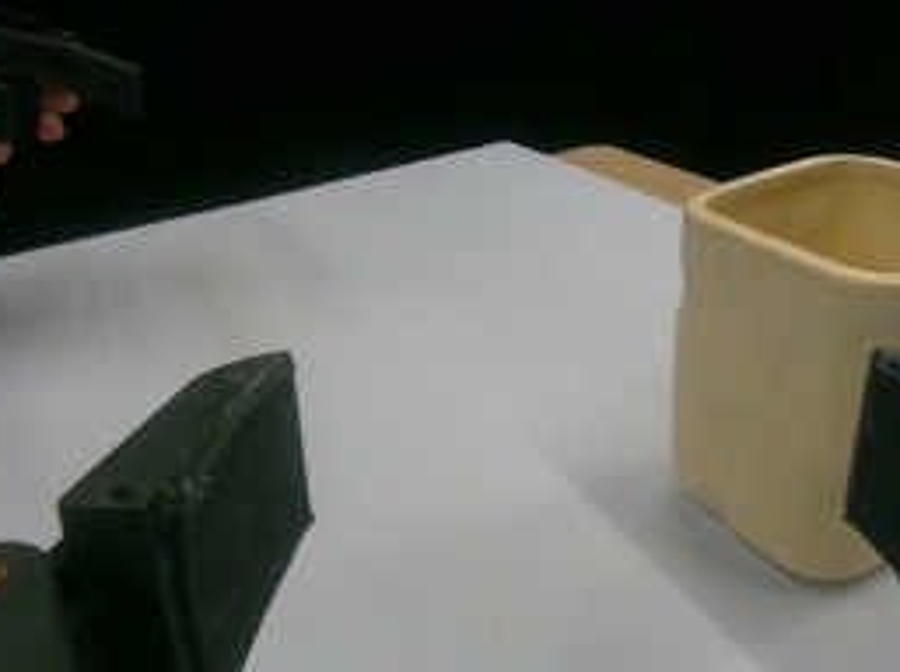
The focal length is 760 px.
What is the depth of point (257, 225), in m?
0.565
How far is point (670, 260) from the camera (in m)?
0.464
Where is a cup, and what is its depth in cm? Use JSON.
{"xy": [838, 215], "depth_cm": 26.3}
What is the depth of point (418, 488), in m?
0.302
